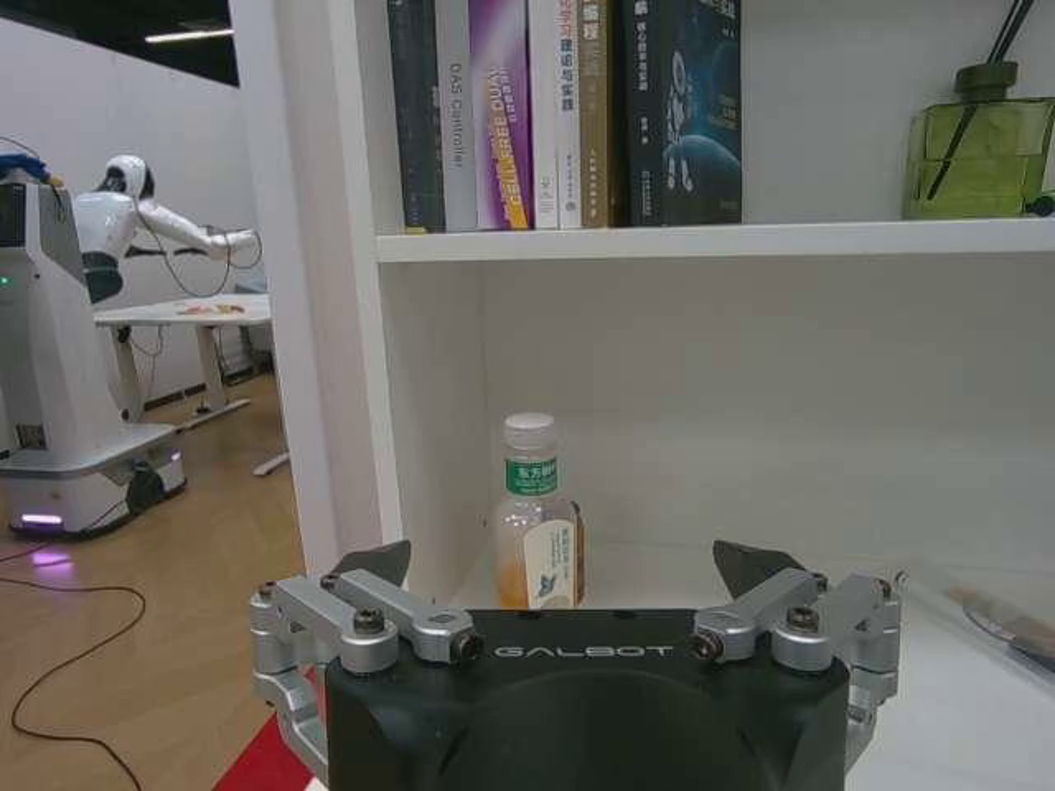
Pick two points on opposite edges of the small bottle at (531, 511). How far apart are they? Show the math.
Actual span ≈ 6.9 cm
Opposite edges: (493, 515), (578, 508)
Apparent span = √((578 - 493)² + (515 - 508)²) = 85 px
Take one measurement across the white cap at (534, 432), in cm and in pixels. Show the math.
Actual span ≈ 3.8 cm
Opposite edges: (505, 432), (554, 432)
Apparent span = 554 - 505 = 49 px
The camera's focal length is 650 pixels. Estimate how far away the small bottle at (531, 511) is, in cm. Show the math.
Distance from the camera = focal length · actual span / apparent span = 650 · 6.9 / 85 = 52.8 cm
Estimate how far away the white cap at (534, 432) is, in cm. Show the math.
Distance from the camera = focal length · actual span / apparent span = 650 · 3.8 / 49 = 50.4 cm
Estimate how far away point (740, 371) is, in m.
0.650
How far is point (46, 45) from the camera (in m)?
3.490
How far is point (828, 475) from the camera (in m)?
0.656
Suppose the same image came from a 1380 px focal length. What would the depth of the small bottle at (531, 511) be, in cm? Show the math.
Distance from the camera = focal length · actual span / apparent span = 1380 · 6.9 / 85 = 112.0 cm
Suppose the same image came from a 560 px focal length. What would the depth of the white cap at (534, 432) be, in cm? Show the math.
Distance from the camera = focal length · actual span / apparent span = 560 · 3.8 / 49 = 43.4 cm
